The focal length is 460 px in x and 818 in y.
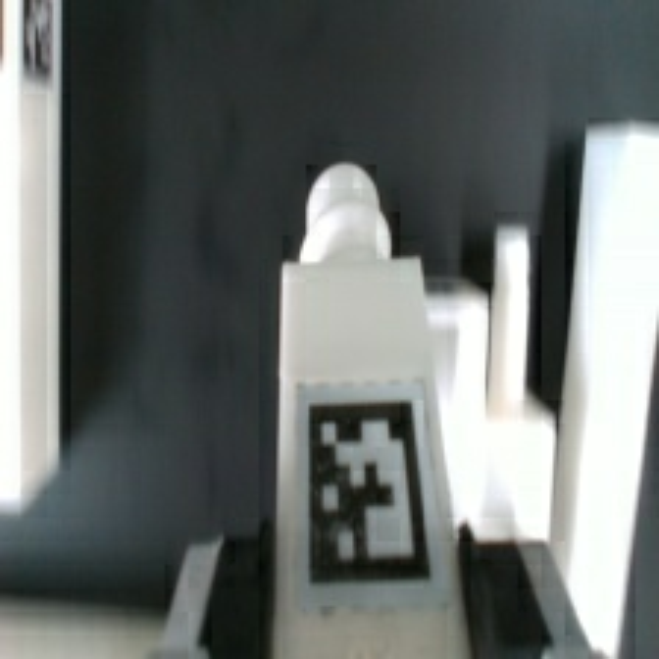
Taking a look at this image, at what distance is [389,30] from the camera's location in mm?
205

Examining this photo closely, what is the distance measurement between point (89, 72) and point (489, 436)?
0.651ft

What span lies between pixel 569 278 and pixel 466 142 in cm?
6.2

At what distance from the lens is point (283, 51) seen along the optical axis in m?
0.202

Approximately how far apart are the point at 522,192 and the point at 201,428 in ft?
0.524

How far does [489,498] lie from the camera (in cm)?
22.1

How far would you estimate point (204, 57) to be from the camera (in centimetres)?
20.0

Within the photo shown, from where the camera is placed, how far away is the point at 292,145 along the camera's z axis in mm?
206

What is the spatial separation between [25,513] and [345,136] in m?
0.174

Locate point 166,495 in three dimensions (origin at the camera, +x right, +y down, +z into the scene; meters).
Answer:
(-0.077, 0.045, 0.215)

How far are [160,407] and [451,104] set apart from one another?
15.3 cm

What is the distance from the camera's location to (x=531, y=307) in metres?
0.221

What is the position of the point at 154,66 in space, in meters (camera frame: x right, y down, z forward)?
(-0.076, -0.062, 0.198)

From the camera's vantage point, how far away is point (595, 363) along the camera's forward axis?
202mm

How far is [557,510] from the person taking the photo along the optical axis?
22.6 cm

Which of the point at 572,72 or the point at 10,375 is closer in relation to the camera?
the point at 10,375

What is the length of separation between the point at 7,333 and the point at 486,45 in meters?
0.208

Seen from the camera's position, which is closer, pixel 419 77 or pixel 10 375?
pixel 10 375

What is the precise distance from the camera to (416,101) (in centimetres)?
20.8

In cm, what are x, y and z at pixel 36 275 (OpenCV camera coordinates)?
(-12.0, -1.1, 18.9)
